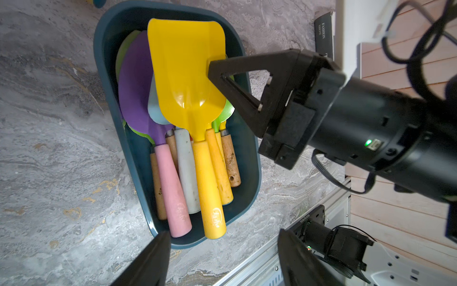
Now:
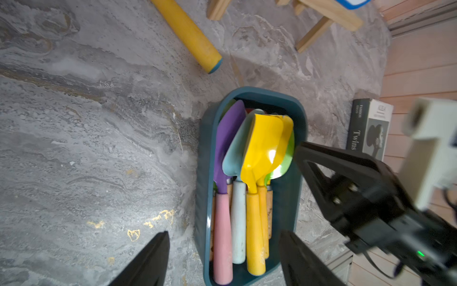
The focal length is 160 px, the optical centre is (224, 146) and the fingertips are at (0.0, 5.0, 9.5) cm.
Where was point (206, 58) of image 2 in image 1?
out of view
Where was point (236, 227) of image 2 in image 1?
[184, 177]
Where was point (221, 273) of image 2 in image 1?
[174, 226]
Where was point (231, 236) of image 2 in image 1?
[181, 187]
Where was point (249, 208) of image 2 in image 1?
[197, 156]
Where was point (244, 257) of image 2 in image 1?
[199, 205]
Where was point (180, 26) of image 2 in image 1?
out of view
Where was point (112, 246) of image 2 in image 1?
[50, 230]
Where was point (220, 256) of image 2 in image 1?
[169, 209]
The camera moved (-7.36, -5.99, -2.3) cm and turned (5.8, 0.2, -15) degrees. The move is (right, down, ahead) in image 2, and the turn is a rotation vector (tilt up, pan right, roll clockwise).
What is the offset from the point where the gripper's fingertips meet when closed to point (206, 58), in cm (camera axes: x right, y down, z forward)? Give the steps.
Match in image 1: out of view, so can't triangulate
Depth by eye ≈ 18.2 cm
Right of the camera ≈ -2.0 cm
Down from the camera ≈ -9.4 cm
Offset = (right, down, depth) - fingertips = (-2.0, -9.4, 18.2) - (0.0, 5.0, 9.5) = (-2.0, -14.4, 8.7) cm
Would the fingertips close on that exact spot? no
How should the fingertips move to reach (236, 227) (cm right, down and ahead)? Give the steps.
Match in image 1: (184, 177)
Lens distortion: small
Corrected for the turn = (184, 177) rotated by (-5.8, -0.2, 15) degrees = (174, 182)
Parallax in x = 174 - 236 = -62 px
Pixels from centre = 174 - 224 = -50 px
Depth = (focal length × move right - pixels from centre × move ahead) / parallax = (160 × (-7.36) - (-50) × (-2.3)) / (-62) = (-1177.6 - 115) / (-62) = -1292.6 / (-62) = 20.8 cm
Right of the camera ≈ 1.6 cm
Down from the camera ≈ 9.8 cm
Offset = (right, down, depth) - fingertips = (1.6, 9.8, 20.8) - (0.0, 5.0, 9.5) = (1.6, 4.8, 11.3) cm
Would the fingertips close on that exact spot? no
